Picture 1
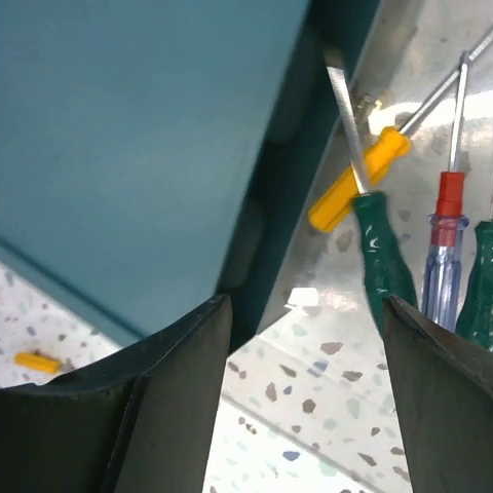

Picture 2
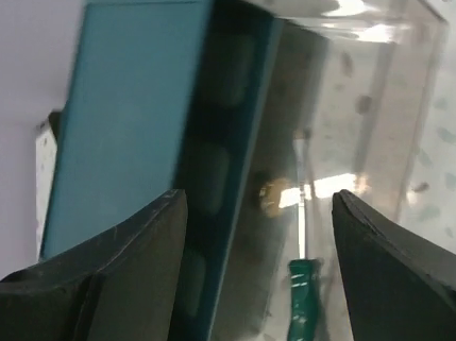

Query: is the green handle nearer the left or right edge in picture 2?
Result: right
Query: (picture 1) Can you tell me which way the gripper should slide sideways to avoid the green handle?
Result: left
